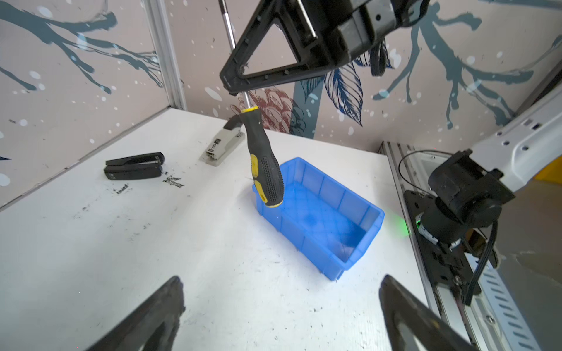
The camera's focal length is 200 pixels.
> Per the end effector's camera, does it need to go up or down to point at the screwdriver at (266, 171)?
Up.
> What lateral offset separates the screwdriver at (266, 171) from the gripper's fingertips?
9 millimetres to the left.
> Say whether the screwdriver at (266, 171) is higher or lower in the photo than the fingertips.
Higher.
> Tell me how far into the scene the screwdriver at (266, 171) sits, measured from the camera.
164 millimetres.
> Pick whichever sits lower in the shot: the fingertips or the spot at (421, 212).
The fingertips.
